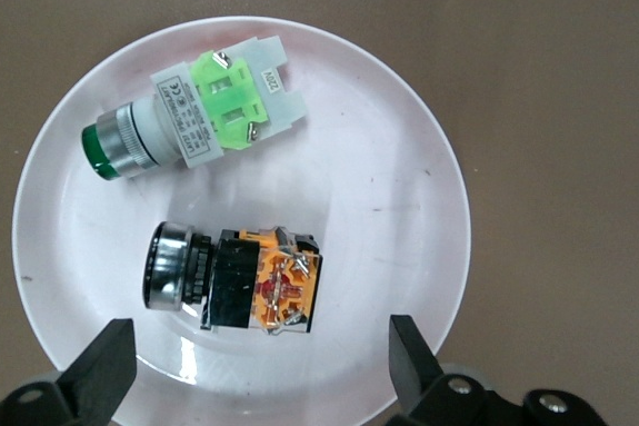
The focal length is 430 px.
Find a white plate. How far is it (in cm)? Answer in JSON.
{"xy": [362, 176], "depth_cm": 18.9}
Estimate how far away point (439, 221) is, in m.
0.188
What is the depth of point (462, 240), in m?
0.180
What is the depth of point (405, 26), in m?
0.183
